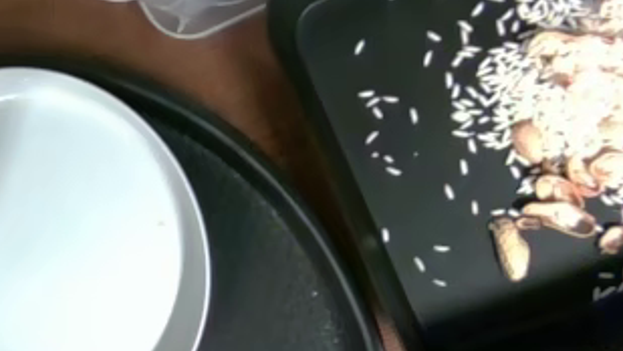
Seen from the camera, the plate at (31, 255) lies at a depth of 0.306 meters.
The plate at (31, 255) and point (371, 115) are 0.177 meters apart.
The direct distance between point (515, 35) and point (67, 237) works out to 0.220 meters.
